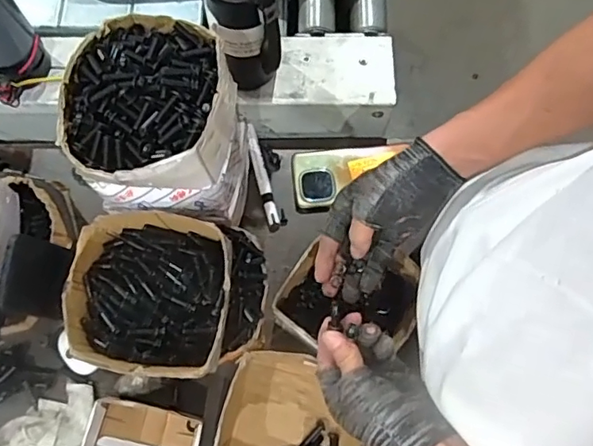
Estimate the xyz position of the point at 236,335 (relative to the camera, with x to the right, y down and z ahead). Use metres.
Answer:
(-0.068, 0.123, 0.606)

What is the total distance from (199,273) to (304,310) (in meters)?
0.164

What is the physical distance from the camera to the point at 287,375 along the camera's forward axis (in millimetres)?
651

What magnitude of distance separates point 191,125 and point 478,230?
0.835 feet

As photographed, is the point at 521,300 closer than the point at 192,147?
Yes

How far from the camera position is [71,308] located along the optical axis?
0.533 metres

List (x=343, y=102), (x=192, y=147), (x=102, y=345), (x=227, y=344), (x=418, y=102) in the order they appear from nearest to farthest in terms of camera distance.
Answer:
(x=192, y=147), (x=102, y=345), (x=227, y=344), (x=343, y=102), (x=418, y=102)

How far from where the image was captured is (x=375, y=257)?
0.555 meters

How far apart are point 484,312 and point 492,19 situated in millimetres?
1417

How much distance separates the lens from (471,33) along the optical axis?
155.7cm

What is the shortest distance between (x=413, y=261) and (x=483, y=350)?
0.219 metres

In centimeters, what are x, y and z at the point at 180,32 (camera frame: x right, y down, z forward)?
(-10.7, -17.5, 48.8)

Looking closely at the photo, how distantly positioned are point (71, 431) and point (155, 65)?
420 millimetres

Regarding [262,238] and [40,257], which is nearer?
[40,257]

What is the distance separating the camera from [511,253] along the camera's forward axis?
1.274ft

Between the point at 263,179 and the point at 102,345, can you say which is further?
the point at 263,179

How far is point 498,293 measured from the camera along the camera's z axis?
39.4 centimetres

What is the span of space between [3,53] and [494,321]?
589 millimetres

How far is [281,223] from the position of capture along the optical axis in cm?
69.3

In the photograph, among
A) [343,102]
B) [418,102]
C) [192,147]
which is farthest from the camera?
[418,102]

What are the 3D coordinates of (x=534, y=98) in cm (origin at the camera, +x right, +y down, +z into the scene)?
(19.2, -10.1, 44.9)

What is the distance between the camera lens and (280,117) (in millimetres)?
712

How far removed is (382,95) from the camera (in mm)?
683
